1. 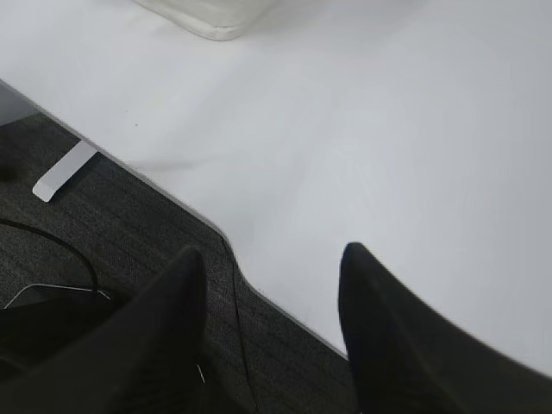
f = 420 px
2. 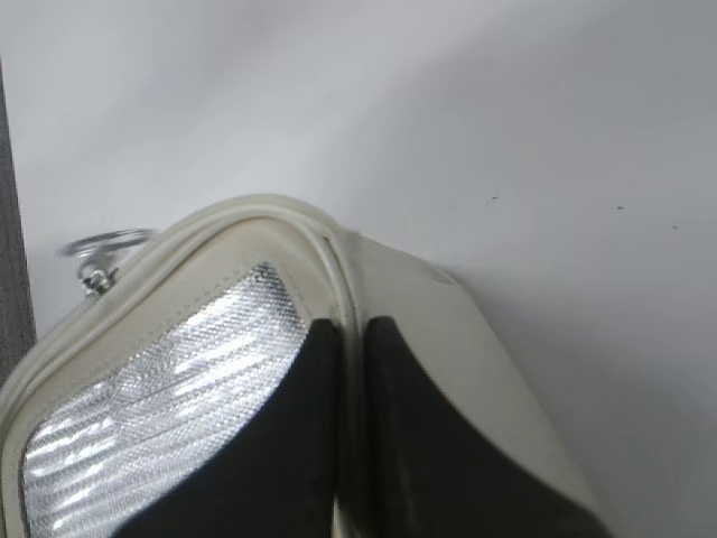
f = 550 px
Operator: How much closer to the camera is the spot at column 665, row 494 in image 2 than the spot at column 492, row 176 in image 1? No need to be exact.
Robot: 0.13 m.
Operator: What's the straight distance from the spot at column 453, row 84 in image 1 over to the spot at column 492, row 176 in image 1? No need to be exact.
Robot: 0.09 m.
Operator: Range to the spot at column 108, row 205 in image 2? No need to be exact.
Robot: 0.38 m.
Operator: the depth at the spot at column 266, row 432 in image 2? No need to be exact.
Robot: 0.08 m.
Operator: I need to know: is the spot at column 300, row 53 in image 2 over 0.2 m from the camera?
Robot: Yes.
